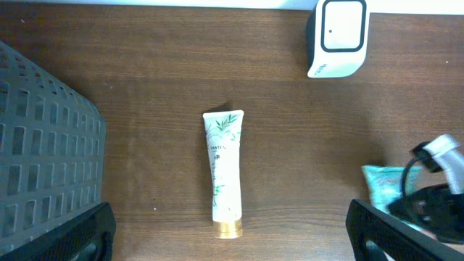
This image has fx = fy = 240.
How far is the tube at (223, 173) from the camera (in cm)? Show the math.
True size ~ 21.0 cm
Edge pixels: (223, 112), (223, 238)
Size in pixels = 238 - 112 = 126 px
Depth = focal length * true size / size in pixels = 240 * 21.0 / 126 = 40.0 cm
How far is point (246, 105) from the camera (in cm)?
44.7
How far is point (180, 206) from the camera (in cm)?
42.1
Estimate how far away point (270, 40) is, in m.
0.464
